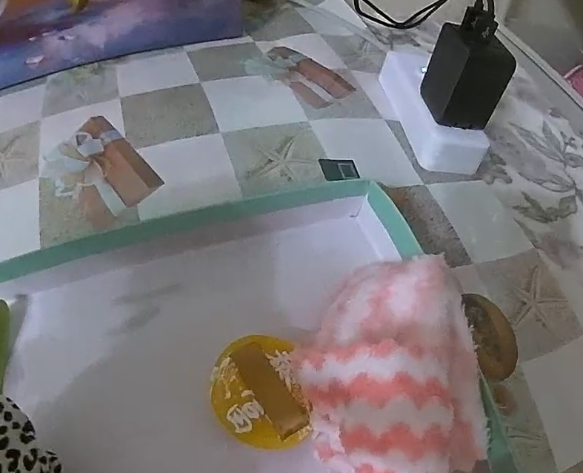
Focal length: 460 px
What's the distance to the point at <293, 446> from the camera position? It's about 18.6 cm away.
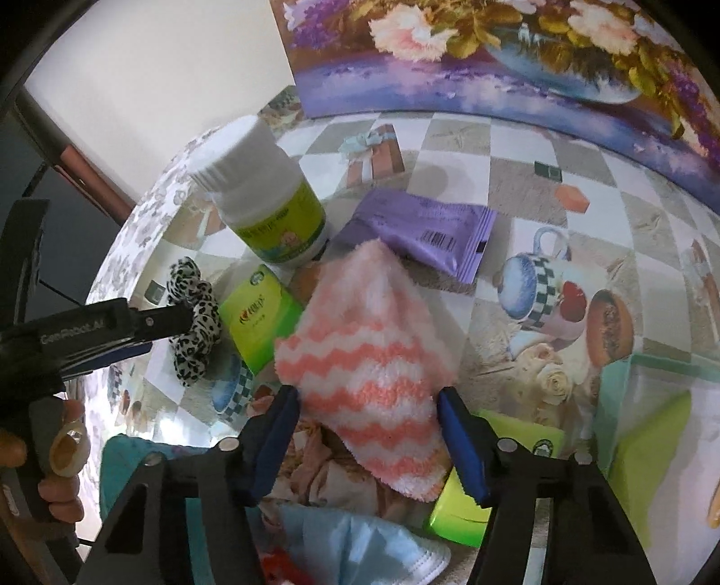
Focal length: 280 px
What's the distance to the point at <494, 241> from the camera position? It's about 16.1 cm away.
